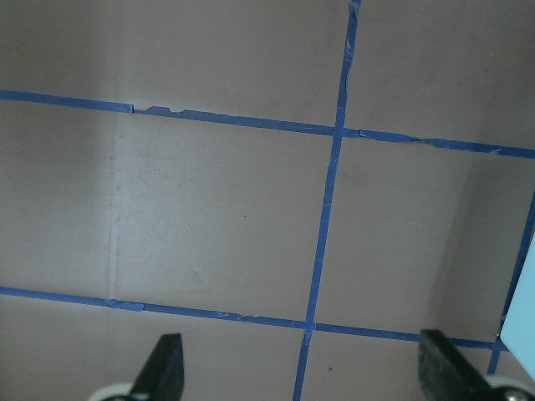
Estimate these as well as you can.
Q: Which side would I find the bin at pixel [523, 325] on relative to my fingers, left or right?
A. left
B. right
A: B. right
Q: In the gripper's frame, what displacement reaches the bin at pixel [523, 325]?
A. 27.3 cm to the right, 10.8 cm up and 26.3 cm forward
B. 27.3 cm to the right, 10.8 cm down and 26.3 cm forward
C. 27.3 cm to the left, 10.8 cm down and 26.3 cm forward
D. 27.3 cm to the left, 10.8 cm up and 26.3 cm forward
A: B. 27.3 cm to the right, 10.8 cm down and 26.3 cm forward
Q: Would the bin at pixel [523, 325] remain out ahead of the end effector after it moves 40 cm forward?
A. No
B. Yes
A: A. No
